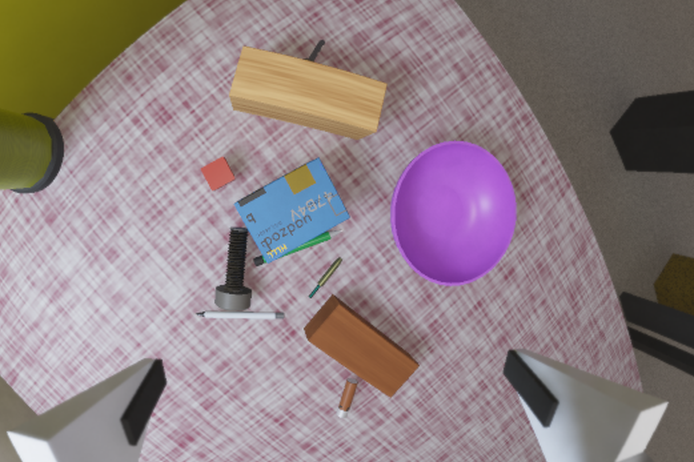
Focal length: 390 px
is the block seen at column 217, row 173 left of the jaws
[1] Yes
[2] No
=> 1
is the block seen at column 360, row 346 left of the jaws
[1] Yes
[2] No
=> 2
is the bolt left of the jaws
[1] Yes
[2] No
=> 1
is the box seen at column 292, row 209 left of the jaws
[1] Yes
[2] No
=> 1
is the pen seen at column 241, row 314 left of the jaws
[1] Yes
[2] No
=> 1
From the wrist camera view, how far is the pen seen at column 313, row 242 from the fingertips?
[1] 29.6 cm
[2] 46.8 cm
=> 1
